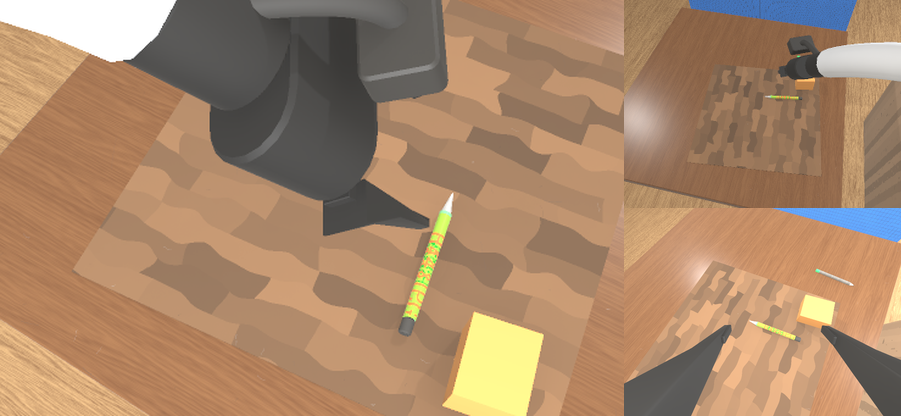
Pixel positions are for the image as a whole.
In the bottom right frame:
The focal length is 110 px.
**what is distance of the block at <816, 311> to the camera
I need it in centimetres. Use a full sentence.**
The block at <816, 311> appears at a camera distance of 23.6 centimetres.

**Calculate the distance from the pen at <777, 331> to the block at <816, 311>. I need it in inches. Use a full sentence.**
The straight-line distance between the pen at <777, 331> and the block at <816, 311> is 3.8 inches.

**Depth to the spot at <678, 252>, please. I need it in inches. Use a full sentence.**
In this image, the depth of the spot at <678, 252> is roughly 15.9 inches.

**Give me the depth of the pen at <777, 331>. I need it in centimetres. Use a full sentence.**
In this image, the depth of the pen at <777, 331> is roughly 26.8 centimetres.

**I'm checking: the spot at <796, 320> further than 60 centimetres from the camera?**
no

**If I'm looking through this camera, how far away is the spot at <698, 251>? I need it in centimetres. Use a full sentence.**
The estimated depth of the spot at <698, 251> from the camera is 39.5 centimetres.

